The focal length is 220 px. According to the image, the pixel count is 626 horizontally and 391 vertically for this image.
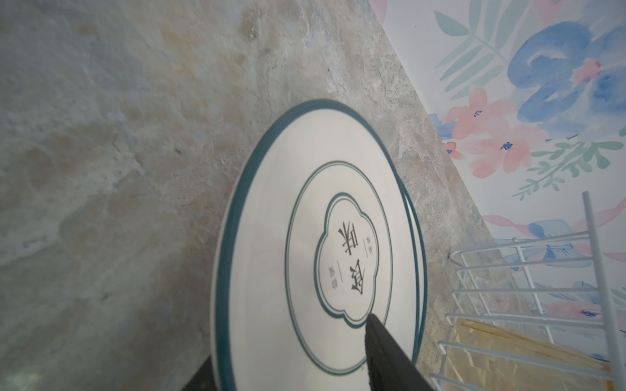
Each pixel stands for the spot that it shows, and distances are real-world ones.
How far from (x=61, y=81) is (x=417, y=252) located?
0.252 metres

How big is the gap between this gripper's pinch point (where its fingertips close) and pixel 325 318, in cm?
4.0

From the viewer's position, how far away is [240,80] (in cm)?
13.1

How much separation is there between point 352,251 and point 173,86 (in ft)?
0.454

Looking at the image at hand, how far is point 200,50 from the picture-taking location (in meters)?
0.119

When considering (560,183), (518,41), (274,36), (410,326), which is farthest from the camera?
(560,183)

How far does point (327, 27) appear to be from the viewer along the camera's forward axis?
0.191m

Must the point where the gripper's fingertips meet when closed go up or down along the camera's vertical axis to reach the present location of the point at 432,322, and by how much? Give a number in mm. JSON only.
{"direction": "down", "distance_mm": 68}

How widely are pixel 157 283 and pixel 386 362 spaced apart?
3.67 inches

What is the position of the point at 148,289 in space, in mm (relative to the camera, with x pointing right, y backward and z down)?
(-66, -91, 34)

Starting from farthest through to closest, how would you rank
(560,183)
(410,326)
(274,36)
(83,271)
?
(560,183) → (410,326) → (274,36) → (83,271)

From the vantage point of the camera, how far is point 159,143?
0.331ft

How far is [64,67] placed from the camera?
86 mm

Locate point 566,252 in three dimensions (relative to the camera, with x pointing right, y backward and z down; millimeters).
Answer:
(475, -401, 87)

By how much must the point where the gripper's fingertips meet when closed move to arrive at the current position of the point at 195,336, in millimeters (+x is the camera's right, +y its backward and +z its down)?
(-50, -5, 6)

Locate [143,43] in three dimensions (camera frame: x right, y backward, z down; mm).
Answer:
(-77, -103, -70)

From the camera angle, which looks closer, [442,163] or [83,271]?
[83,271]

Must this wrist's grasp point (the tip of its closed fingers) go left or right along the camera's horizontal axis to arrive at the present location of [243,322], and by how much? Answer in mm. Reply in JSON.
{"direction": "left", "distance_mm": 25}

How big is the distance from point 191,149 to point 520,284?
2.374 feet

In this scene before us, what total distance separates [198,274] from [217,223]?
0.93 inches

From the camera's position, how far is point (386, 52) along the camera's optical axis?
0.822 feet

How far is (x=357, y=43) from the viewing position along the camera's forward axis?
21.6cm

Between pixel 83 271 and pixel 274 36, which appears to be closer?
pixel 83 271

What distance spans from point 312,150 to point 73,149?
11.0cm

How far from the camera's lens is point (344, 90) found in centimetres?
19.3

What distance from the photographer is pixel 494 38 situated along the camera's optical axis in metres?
0.242

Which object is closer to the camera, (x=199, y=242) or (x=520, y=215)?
(x=199, y=242)
